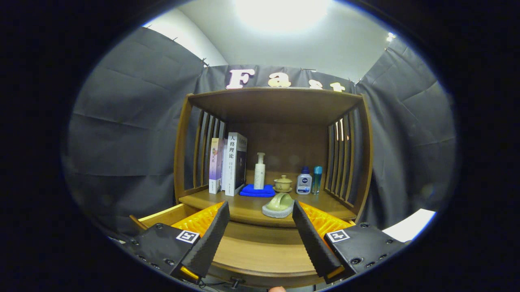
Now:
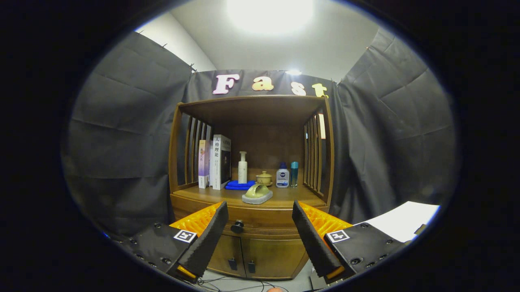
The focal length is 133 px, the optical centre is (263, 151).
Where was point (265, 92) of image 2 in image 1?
[282, 89]
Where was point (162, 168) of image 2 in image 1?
[169, 166]
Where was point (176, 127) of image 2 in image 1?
[184, 121]
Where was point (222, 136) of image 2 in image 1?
[238, 135]
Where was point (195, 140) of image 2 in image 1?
[207, 137]
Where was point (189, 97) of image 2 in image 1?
[201, 91]
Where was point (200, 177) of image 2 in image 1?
[212, 180]
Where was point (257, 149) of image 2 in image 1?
[276, 151]
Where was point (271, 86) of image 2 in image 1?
[288, 83]
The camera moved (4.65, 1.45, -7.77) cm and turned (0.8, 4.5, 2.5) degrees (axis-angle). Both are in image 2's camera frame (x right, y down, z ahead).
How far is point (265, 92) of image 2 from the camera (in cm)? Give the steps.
In image 1: (282, 89)
Lens distortion: too large to triangulate
Estimated depth: about 139.3 cm
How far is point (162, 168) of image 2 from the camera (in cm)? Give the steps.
In image 1: (169, 166)
Lens distortion: too large to triangulate
Estimated depth: about 79.2 cm
